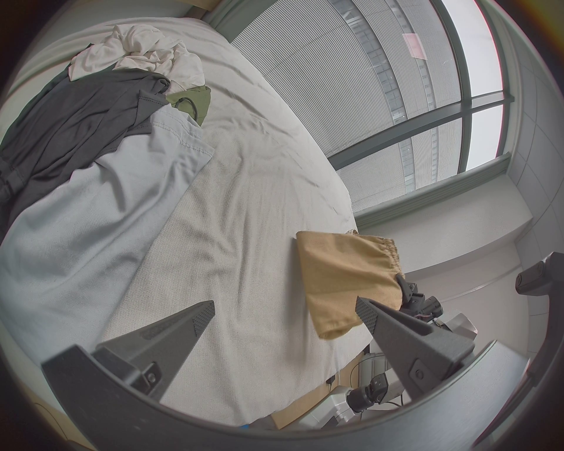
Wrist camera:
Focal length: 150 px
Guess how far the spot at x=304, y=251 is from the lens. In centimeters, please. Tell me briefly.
The z-distance from the camera to the spot at x=304, y=251 is 33.6 cm.
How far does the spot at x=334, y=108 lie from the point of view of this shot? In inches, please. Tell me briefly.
From the viewpoint of this photo, the spot at x=334, y=108 is 40.1 in away.
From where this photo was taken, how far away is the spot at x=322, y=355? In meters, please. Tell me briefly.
The distance from the camera to the spot at x=322, y=355 is 0.338 m.
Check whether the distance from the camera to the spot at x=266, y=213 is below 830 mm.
yes
